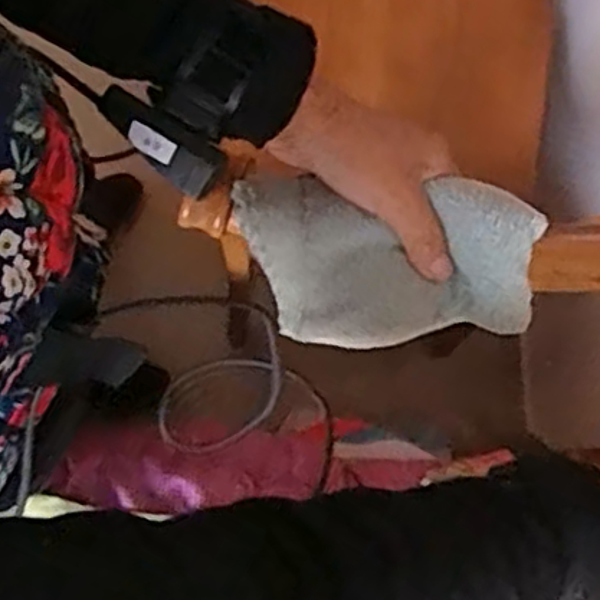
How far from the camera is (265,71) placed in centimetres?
41.3

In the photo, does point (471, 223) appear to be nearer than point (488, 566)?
No

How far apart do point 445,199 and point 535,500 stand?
153 millimetres

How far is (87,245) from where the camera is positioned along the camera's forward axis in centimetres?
49.0

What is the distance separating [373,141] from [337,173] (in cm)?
2.4

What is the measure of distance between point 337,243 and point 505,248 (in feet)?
0.284

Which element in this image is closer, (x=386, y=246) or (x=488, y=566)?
(x=488, y=566)

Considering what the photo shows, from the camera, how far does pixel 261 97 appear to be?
0.420 metres

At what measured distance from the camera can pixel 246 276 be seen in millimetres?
970

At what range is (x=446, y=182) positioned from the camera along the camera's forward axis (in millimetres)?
454

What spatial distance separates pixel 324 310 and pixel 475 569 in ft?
0.507

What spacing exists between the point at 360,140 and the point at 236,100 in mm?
64

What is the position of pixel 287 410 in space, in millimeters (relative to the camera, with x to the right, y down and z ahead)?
(-15, 130, 1051)

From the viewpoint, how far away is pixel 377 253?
45.8 cm

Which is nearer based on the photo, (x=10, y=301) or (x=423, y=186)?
(x=10, y=301)

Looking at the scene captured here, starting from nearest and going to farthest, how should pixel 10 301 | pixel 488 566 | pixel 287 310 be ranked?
pixel 10 301 → pixel 488 566 → pixel 287 310

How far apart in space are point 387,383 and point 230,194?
858mm

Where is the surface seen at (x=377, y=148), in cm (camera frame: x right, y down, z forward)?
(3.9, -7.5, 43.7)

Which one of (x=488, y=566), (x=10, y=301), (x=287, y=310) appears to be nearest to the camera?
(x=10, y=301)

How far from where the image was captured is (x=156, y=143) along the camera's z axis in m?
0.439

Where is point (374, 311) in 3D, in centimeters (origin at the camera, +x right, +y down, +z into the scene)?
(3.9, 0.6, 46.5)

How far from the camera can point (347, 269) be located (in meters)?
0.457

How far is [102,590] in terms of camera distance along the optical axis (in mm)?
296
